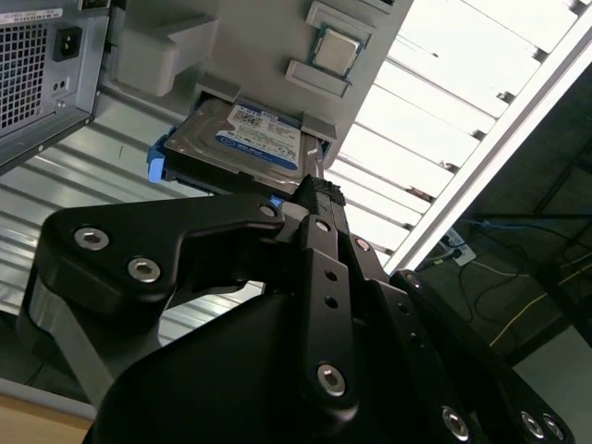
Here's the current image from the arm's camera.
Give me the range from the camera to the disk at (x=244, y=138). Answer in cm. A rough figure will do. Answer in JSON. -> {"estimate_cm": 26}
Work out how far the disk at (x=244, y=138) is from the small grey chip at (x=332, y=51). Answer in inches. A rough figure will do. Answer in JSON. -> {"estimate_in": 5}
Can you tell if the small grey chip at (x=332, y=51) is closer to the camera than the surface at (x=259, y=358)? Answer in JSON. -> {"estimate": false}
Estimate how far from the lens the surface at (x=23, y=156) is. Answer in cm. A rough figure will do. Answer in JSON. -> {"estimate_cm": 27}
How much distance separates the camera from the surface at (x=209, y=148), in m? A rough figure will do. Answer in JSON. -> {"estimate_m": 0.23}
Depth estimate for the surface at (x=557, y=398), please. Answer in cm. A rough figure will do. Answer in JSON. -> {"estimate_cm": 152}
